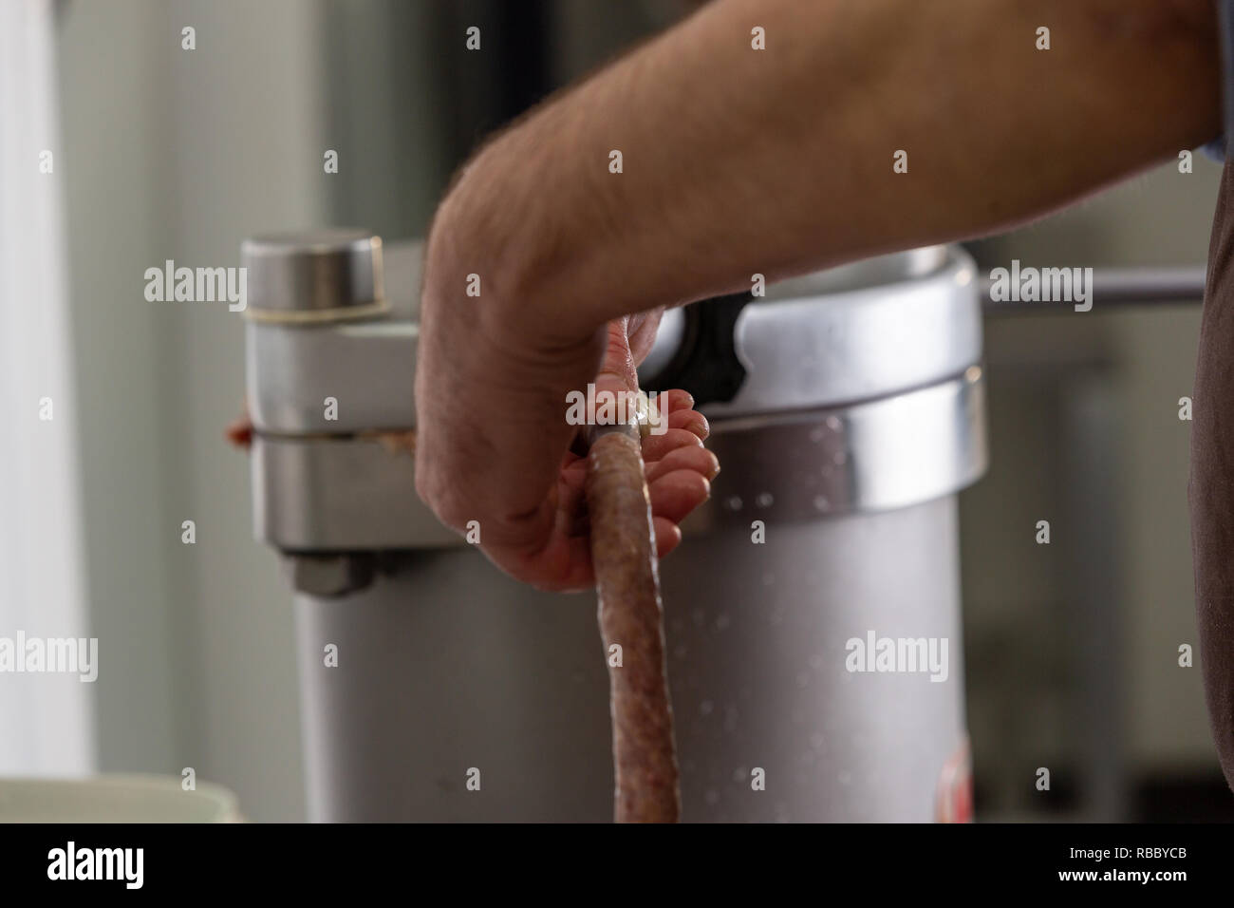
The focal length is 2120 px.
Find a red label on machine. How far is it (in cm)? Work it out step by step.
Position in the image: (955, 788)
Edges: (950, 822), (965, 738)
Span in the image = √((965 − 950)² + (822 − 738)²) = 85 px
Actual span ≈ 3.8 cm
Depth = focal length × actual span / span in the image = 2120 × 3.8 / 85 = 94.8 cm
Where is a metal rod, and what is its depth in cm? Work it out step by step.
Position in the image: (1119, 290)
Edges: (981, 302), (1204, 279)
Span in the image = √((1204 − 981)² + (302 − 279)²) = 224 px
Actual span ≈ 10.1 cm
Depth = focal length × actual span / span in the image = 2120 × 10.1 / 224 = 95.6 cm
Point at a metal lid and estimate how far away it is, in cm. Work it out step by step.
Position in the image: (856, 333)
Edges: (703, 407), (975, 294)
Span in the image = √((975 − 703)² + (407 − 294)²) = 295 px
Actual span ≈ 11.7 cm
Depth = focal length × actual span / span in the image = 2120 × 11.7 / 295 = 84.1 cm
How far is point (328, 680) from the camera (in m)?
0.869
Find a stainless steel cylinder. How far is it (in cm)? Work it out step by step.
Position in the image: (737, 593)
Edges: (297, 623), (954, 534)
Span in the image = √((954 − 297)² + (623 − 534)²) = 663 px
Actual span ≈ 26.3 cm
Depth = focal length × actual span / span in the image = 2120 × 26.3 / 663 = 84.1 cm
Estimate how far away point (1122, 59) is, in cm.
60.8
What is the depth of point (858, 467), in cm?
83.3
